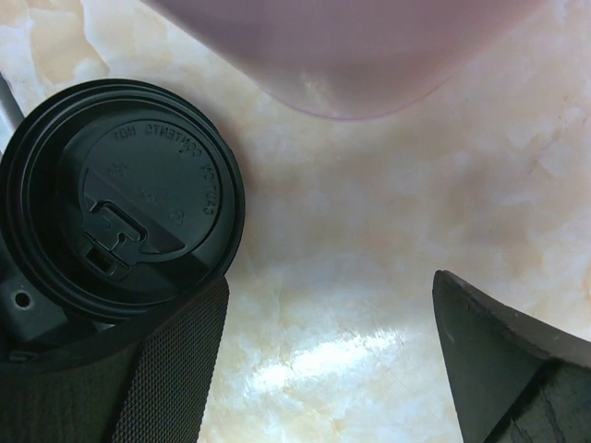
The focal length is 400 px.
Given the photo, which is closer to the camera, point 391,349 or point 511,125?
point 511,125

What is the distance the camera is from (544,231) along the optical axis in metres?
0.154

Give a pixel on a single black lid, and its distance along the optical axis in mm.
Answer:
(121, 197), 168 mm

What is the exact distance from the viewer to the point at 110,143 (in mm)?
164

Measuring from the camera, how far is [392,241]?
6.44 inches

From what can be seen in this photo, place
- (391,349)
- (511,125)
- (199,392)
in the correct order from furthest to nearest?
(391,349), (511,125), (199,392)

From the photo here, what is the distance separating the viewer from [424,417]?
0.177 m

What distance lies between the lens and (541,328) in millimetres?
83

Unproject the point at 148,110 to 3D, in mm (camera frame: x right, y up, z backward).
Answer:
(-56, 43, -158)

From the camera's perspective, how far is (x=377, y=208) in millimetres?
162

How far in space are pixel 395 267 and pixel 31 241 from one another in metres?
0.154

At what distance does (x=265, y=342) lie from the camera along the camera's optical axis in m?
0.180

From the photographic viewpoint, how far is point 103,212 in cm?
16.9

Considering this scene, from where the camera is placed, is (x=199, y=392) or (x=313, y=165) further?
(x=313, y=165)

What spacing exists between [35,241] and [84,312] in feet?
0.120

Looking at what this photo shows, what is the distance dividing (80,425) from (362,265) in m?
0.121

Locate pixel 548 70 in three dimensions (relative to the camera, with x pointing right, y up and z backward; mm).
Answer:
(96, 58, -143)

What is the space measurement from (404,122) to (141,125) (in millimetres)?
103
